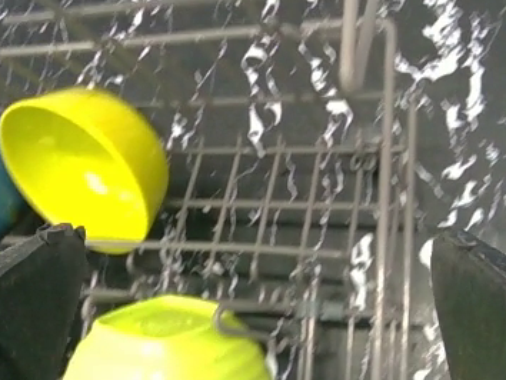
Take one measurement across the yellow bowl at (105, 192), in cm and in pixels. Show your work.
Real size ≈ 10.8 cm
Opposite edges: (6, 111), (159, 206)
Size in pixels = sqrt((159 - 6)^2 + (206 - 111)^2) = 180 px
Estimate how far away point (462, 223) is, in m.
0.406
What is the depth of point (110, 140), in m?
0.341
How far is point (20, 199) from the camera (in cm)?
41.7
